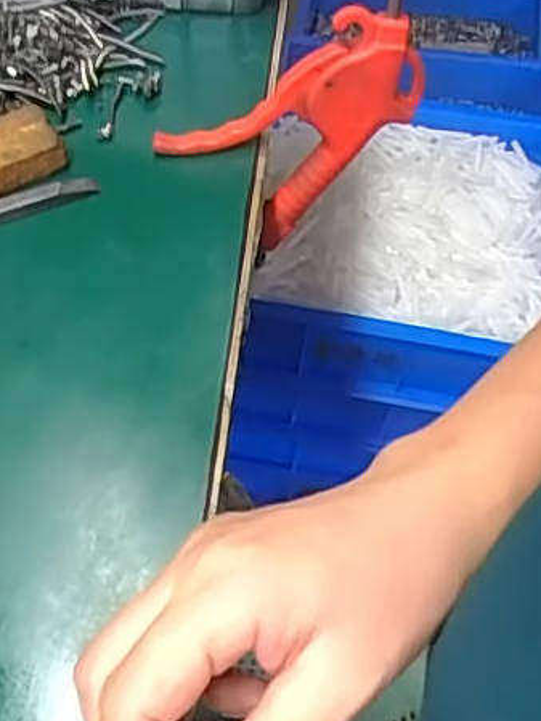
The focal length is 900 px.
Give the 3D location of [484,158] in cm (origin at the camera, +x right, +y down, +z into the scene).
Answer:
(21.2, -20.2, 92.0)

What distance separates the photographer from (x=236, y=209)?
1.378ft

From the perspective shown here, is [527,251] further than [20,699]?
Yes

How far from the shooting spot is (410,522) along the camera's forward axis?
0.829 ft

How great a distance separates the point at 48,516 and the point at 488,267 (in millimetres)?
597

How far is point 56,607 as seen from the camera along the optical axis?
1.054ft

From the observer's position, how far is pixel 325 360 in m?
0.842

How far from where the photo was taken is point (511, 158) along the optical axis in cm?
92.8

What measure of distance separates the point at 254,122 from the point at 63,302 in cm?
12.6

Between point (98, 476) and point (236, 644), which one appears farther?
point (98, 476)

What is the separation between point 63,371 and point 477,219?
0.587m

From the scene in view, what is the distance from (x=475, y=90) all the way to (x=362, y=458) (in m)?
0.581

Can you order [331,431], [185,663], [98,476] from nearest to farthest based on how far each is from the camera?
1. [185,663]
2. [98,476]
3. [331,431]

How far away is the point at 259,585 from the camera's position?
0.232m

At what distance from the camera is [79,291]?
395 mm

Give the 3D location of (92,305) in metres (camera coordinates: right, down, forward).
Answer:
(-0.078, -0.024, 0.392)

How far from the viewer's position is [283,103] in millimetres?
418

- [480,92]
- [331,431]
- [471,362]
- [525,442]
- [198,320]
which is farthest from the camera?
[480,92]

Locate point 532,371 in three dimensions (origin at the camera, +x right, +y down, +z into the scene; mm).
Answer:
(88, 4, 314)

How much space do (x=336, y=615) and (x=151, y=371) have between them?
0.165m

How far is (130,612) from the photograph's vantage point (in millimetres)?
247

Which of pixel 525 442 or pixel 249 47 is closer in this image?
pixel 525 442

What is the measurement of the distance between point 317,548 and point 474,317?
0.614m
